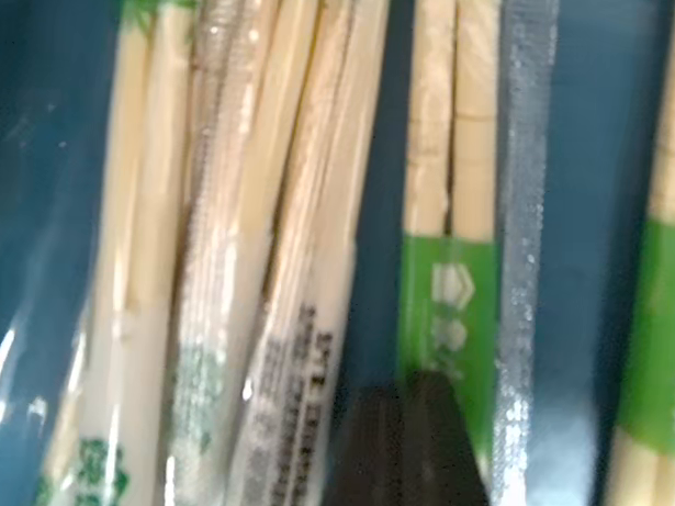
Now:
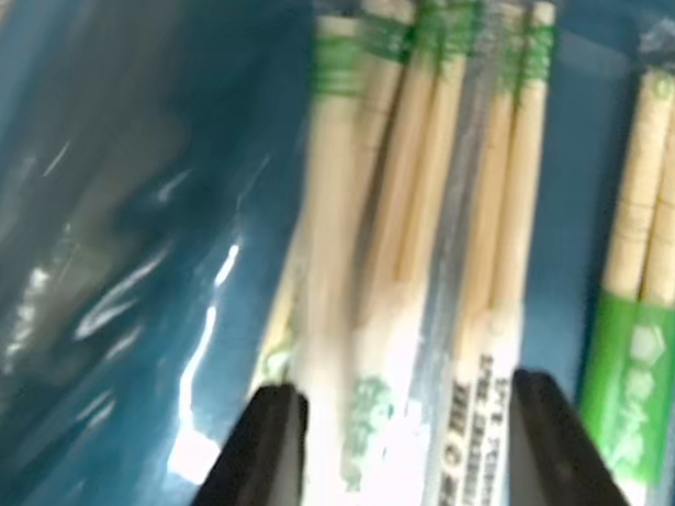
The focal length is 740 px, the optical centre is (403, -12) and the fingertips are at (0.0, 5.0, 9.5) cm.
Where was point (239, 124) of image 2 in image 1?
[11, 62]
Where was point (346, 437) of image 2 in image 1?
[165, 419]
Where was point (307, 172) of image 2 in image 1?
[119, 108]
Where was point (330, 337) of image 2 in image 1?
[151, 305]
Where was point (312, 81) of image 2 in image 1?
out of view
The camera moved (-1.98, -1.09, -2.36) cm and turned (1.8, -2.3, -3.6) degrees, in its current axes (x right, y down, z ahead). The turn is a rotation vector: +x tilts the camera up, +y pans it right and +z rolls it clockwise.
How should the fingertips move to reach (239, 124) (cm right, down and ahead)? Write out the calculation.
In image 1: (11, 62)
Lens distortion: small
With the camera's turn undone = (11, 62) rotated by (-1.8, 2.3, 3.6) degrees = (43, 60)
Shift in x = 43 - 239 = -196 px
Pixels from centre = 43 - 403 = -360 px
Depth = (focal length * move right - pixels from centre * move ahead) / shift = (740 * (-1.98) - (-360) * (-2.36)) / (-196) = (-1465.2 - 849.6) / (-196) = -2314.8 / (-196) = 11.8 cm
Right of the camera ~ -2.6 cm
Down from the camera ~ 2.0 cm
Offset = (right, down, depth) - fingertips = (-2.6, 2.0, 11.8) - (0.0, 5.0, 9.5) = (-2.6, -3.0, 2.3) cm
Is that point where the fingertips would close? no
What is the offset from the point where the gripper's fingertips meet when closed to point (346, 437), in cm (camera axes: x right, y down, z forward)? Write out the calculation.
In image 1: (165, 419)
Lens distortion: small
With the camera's turn undone = (165, 419) rotated by (-1.8, 2.3, 3.6) degrees = (166, 430)
Shift in x = 166 - 346 = -180 px
Pixels from centre = 166 - 403 = -237 px
Depth = (focal length * move right - pixels from centre * move ahead) / shift = (740 * (-1.98) - (-237) * (-2.36)) / (-180) = (-1465.2 - 559.32) / (-180) = -2024.52 / (-180) = 11.2 cm
Right of the camera ~ -0.9 cm
Down from the camera ~ 6.3 cm
Offset = (right, down, depth) - fingertips = (-0.9, 6.3, 11.2) - (0.0, 5.0, 9.5) = (-0.9, 1.3, 1.7) cm
Is that point where the fingertips would close? no
